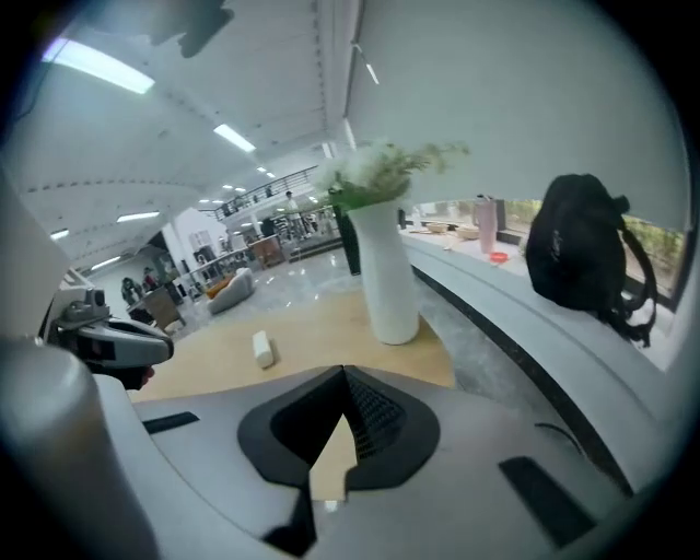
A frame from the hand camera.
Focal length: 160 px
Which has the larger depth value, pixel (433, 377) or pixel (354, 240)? Farther: pixel (354, 240)
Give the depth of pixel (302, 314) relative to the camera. Roughly 0.48m.
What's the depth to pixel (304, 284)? Around 2.12m.
